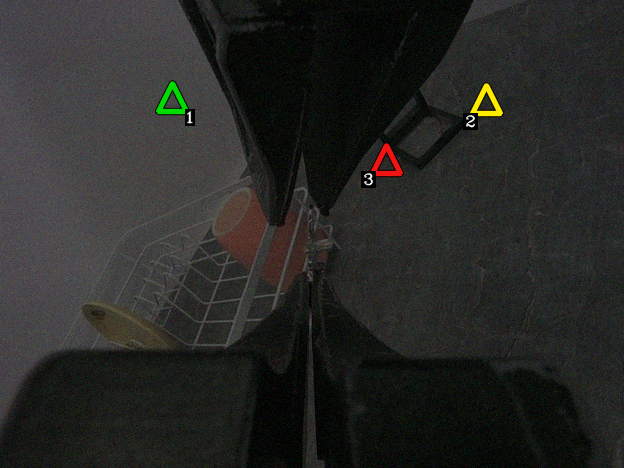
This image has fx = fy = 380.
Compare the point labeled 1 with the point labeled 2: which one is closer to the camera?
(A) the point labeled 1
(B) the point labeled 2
B
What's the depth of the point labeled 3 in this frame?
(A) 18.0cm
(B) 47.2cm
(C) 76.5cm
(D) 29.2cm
B
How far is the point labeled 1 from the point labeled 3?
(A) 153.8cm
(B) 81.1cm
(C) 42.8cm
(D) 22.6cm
C
